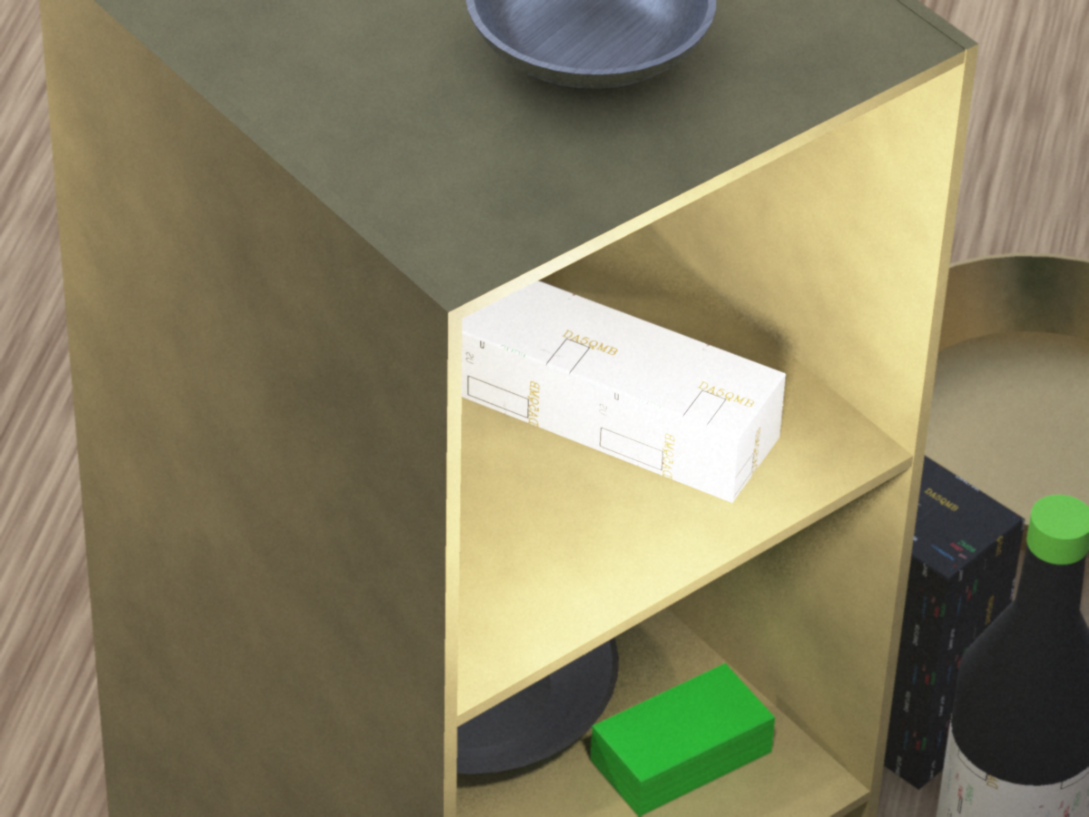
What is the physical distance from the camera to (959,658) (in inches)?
78.59

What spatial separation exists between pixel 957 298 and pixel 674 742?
2.098ft

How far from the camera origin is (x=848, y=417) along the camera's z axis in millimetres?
1615

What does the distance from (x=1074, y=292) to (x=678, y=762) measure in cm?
68.2

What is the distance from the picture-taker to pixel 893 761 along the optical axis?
205.0cm

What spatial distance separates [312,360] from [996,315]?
95.0 cm

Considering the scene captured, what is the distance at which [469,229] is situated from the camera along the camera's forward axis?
1.364m

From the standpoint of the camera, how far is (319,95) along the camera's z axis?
4.653ft

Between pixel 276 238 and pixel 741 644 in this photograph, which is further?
pixel 741 644

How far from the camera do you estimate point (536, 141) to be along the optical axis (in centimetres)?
140.2

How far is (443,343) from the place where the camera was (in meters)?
1.343

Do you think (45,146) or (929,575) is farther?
(45,146)

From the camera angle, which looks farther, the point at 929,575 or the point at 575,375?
the point at 929,575

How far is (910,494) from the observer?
1.615 metres

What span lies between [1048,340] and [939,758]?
0.365m

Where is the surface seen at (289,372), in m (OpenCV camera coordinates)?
(-0.099, -0.014, 1.457)

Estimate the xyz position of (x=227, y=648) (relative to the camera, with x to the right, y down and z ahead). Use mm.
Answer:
(-138, 105, 1628)
